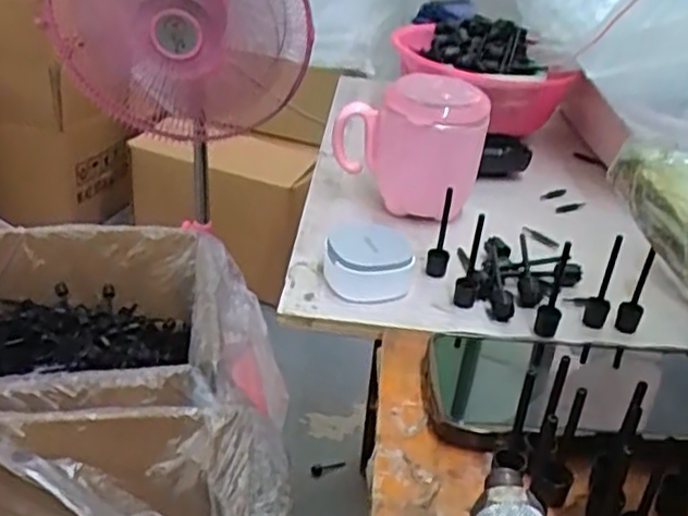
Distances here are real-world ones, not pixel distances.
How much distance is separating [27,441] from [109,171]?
3.944ft

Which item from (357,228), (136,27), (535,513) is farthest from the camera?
(136,27)

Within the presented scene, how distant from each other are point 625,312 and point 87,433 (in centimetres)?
52.0

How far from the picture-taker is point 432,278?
498 mm

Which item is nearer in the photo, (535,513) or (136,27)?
(535,513)

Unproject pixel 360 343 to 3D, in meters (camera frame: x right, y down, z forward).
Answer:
(0.030, 0.147, 1.278)

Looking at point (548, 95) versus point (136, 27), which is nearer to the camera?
point (548, 95)

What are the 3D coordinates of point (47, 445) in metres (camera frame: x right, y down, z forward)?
(-0.283, 0.179, 0.727)

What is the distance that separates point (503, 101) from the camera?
2.182 ft

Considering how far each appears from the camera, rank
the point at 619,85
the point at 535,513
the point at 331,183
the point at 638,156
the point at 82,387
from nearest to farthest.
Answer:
the point at 535,513, the point at 638,156, the point at 619,85, the point at 331,183, the point at 82,387

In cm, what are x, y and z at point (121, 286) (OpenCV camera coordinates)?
(-31.7, 4.1, 108.1)

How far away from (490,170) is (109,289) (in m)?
0.636

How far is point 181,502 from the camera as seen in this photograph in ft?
2.459

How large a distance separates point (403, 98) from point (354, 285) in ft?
0.459

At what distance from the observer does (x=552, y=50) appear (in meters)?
0.639

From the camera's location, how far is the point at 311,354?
4.372 feet

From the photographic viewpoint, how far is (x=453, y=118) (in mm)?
514

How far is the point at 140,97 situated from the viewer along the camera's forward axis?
1.030 m

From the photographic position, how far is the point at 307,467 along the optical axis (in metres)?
1.269

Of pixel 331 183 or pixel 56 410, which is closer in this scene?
pixel 331 183

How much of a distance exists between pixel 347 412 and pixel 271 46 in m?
0.662

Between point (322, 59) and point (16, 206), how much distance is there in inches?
30.29

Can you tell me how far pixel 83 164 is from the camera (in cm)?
182.7
